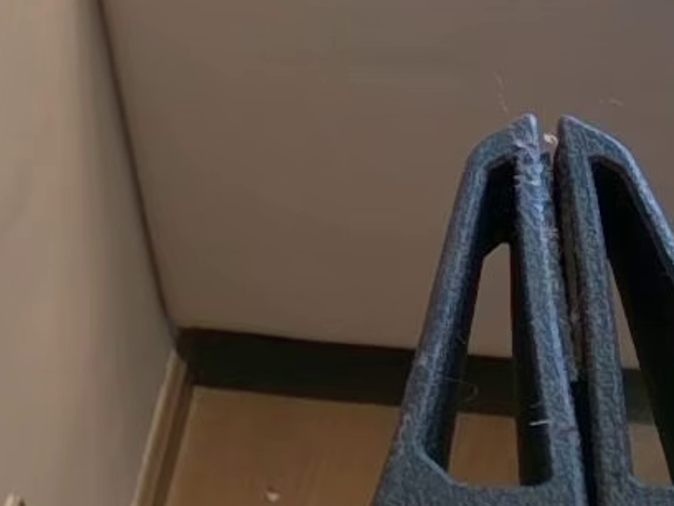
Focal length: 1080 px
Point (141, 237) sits 1.034 metres from the camera.
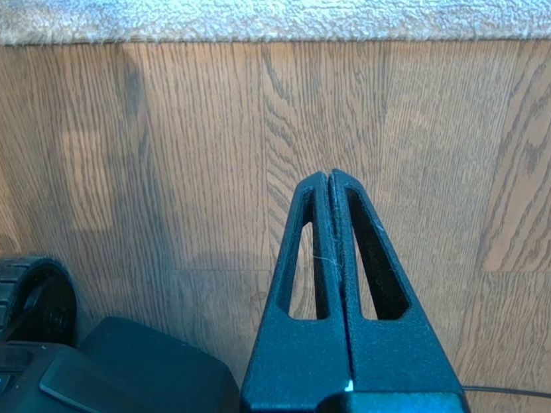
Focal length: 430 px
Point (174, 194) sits 0.494 metres from the camera.
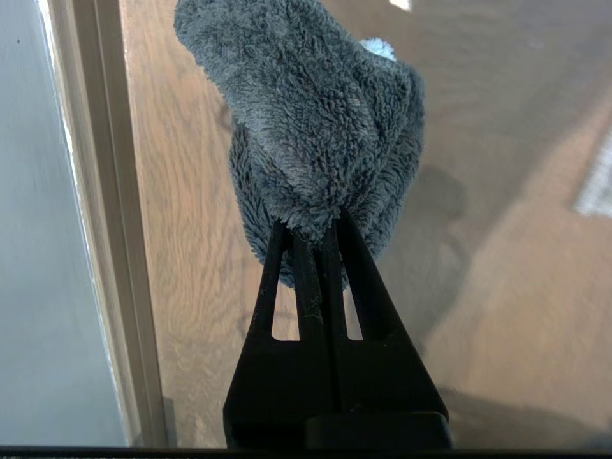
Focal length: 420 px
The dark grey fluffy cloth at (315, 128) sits 0.120 metres from the camera.
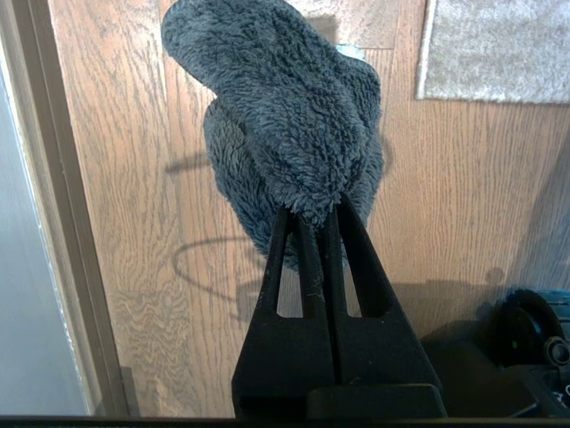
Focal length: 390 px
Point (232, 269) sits 0.533 metres from the camera.
